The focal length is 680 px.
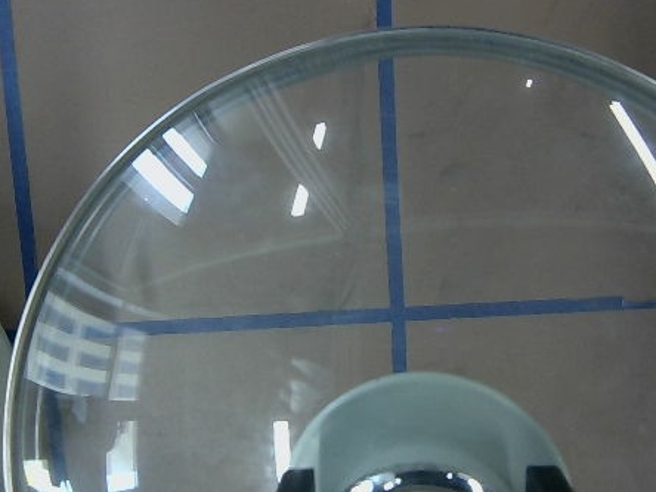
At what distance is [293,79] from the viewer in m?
0.201

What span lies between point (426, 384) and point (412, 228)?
239 millimetres

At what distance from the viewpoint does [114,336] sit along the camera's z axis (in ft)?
0.758

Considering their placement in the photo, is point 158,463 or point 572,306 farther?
point 572,306

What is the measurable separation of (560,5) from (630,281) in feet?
0.617

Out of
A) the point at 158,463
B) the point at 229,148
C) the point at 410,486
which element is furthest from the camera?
the point at 158,463

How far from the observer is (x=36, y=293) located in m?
0.199

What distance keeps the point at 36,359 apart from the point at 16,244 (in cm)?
28.8

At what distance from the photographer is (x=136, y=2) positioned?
0.442 meters

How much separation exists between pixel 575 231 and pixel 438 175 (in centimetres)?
11.6

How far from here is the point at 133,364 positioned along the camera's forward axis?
23.9cm

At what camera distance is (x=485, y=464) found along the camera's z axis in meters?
0.141

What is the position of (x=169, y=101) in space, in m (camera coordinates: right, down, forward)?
(-0.102, -0.093, 0.449)

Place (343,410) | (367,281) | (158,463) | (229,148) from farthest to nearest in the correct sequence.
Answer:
(367,281), (158,463), (229,148), (343,410)

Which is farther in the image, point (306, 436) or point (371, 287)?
point (371, 287)

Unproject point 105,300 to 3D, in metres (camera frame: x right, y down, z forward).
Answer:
(-0.071, 0.018, 0.224)

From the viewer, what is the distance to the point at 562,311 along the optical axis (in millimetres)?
456

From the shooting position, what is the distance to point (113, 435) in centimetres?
23.0

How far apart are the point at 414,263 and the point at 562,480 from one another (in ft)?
0.976

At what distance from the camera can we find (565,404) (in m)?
0.458

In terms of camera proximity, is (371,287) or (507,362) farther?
(507,362)

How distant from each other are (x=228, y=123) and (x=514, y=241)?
287 millimetres

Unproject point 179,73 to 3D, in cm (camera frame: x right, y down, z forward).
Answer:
(-9.5, -11.1, 44.6)
